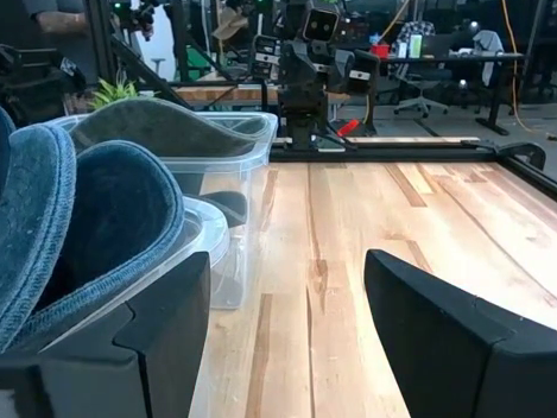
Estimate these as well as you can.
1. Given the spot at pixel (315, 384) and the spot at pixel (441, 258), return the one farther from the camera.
spot at pixel (441, 258)
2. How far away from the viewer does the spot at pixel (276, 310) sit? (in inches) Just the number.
14.2
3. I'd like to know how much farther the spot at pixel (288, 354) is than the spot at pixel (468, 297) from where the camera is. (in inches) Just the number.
9.2
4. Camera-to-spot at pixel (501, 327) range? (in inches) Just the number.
2.6
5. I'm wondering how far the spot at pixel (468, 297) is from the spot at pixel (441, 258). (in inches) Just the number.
15.5
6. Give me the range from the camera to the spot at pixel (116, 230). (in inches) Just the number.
7.8
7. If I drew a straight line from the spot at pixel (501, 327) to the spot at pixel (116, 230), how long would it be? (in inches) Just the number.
7.1
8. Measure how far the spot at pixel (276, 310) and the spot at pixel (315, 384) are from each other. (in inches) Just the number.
3.5
